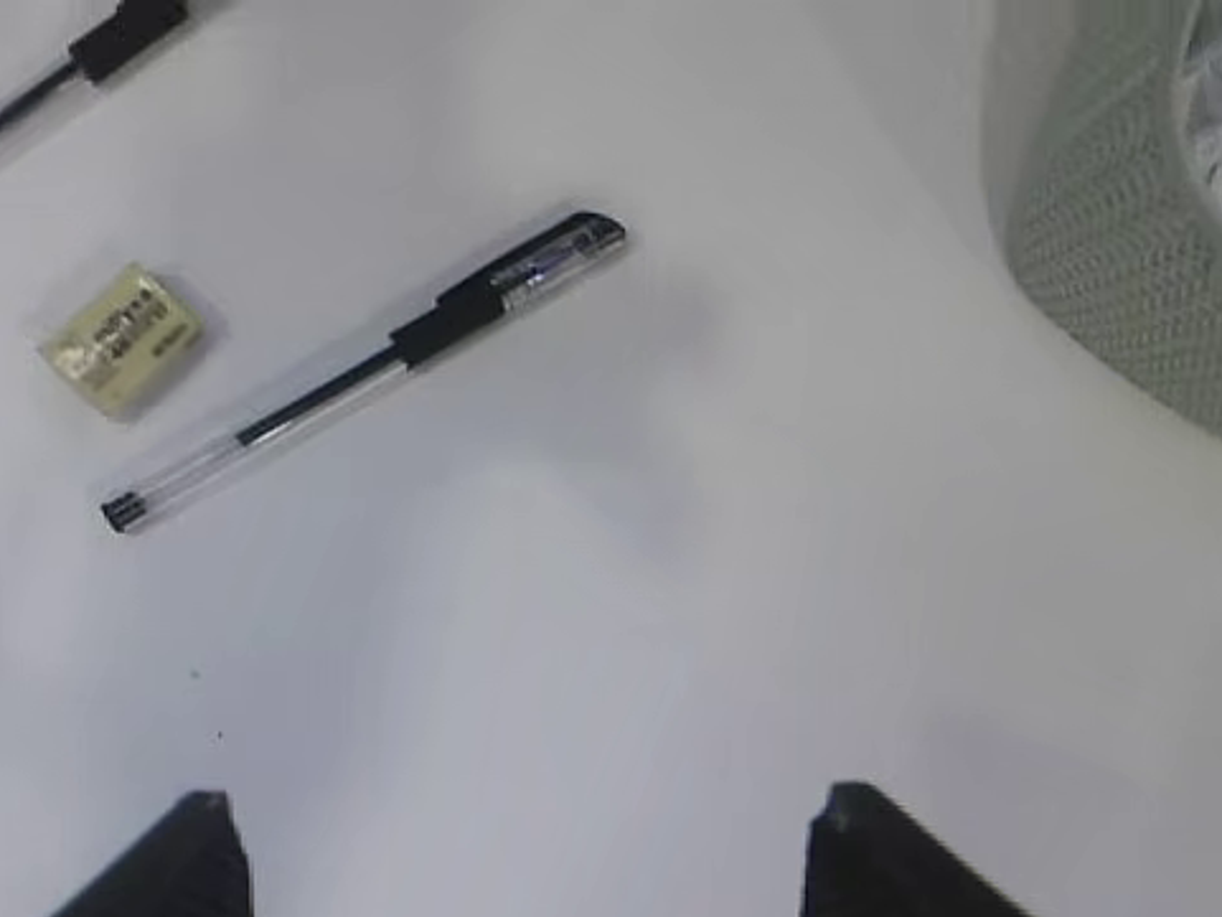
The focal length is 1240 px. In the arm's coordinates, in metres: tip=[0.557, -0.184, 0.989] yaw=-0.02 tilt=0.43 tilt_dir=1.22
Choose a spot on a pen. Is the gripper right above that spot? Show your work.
Pen: pixel (590, 240)
Going straight down, the gripper lands at: (397, 645)
Offset right in the image: about 0.052 m
Offset up in the image: about 0.105 m
Image right, in the arm's axes = (cos(yaw), sin(yaw)) = (cos(-0.02), sin(-0.02)) = (1.000, -0.020)
Image up, in the arm's axes = (-sin(yaw), cos(yaw)) = (0.020, 1.000)
Move = offset right * image right + offset up * image up = 0.052 * (1.000, -0.020) + 0.105 * (0.020, 1.000) = (0.054, 0.104) m
New position = tip + move = (0.557, -0.184) + (0.054, 0.104) = (0.611, -0.080) m
Distance to move = sqrt(0.054^2 + 0.104^2) = 0.117 m
Lined up (within 0.02 m)? 0.117 >= 0.02, so no
